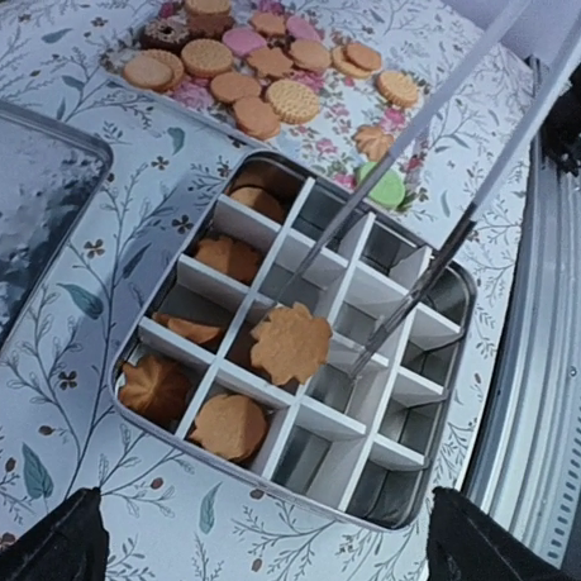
On which side of the brown flower-shaped cookie at <156, 389>, right or left as the camera sees it, should a brace go so it doesn't tip when the gripper pushes it sideways? Format: JSON
Answer: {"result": "left"}
Which way would a fan aimed from the orange cookie at <290, 348> at the brown flower-shaped cookie at <156, 389> push the air, left or right as seen by the camera? Format: JSON
Answer: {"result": "left"}
